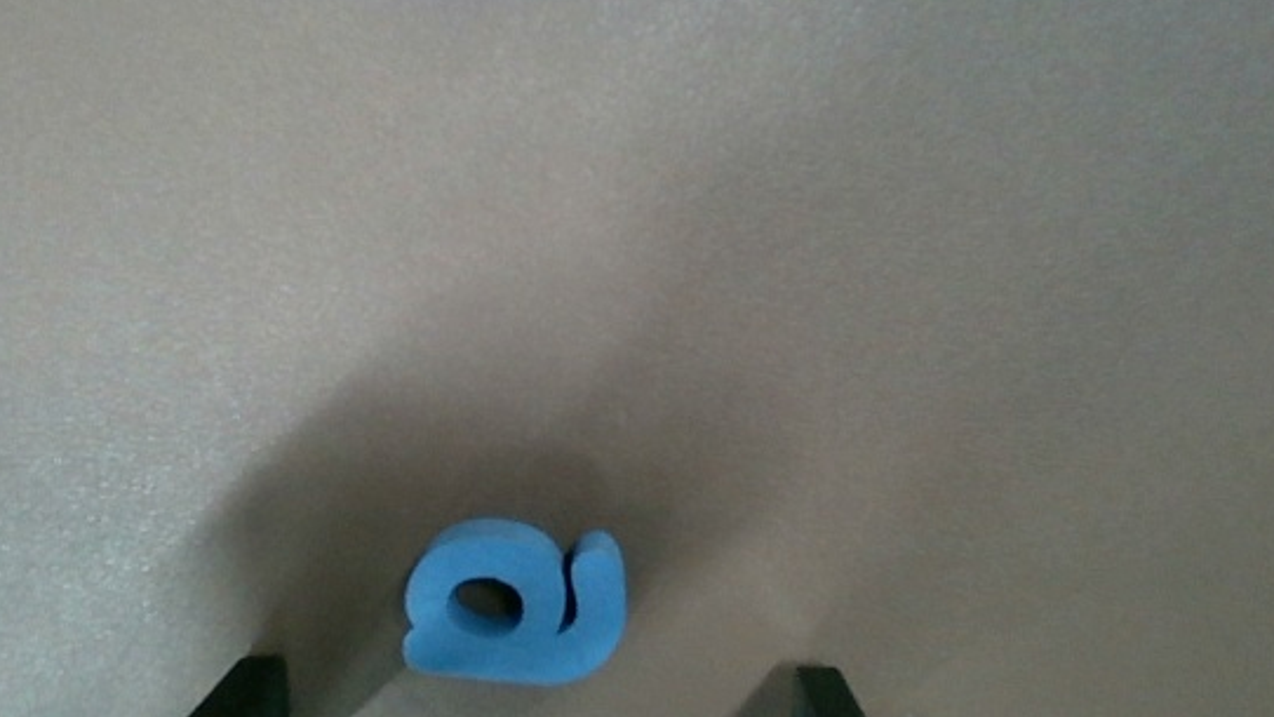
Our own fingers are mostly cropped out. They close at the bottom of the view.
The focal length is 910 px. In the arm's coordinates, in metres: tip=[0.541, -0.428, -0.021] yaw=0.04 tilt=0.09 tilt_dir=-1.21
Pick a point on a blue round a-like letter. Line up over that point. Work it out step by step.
Blue round a-like letter: at (513, 612)
Going straight down, the gripper lands at: (540, 714)
Error right in the image ≈ -0.003 m
Error up in the image ≈ 0.027 m
Image right, in the arm's axes = (cos(yaw), sin(yaw)) = (cos(0.04), sin(0.04)) = (0.999, 0.040)
Image up, in the arm's axes = (-sin(yaw), cos(yaw)) = (-0.040, 0.999)
Move = error right * image right + error up * image up = -0.003 * (0.999, 0.040) + 0.027 * (-0.040, 0.999) = (-0.004, 0.027) m
New position = tip + move = (0.541, -0.428) + (-0.004, 0.027) = (0.537, -0.401) m
Length of the move = sqrt((-0.004)^2 + 0.027^2) = 0.027 m
Lined up already (within 0.02 m)? 0.027 >= 0.02, so no
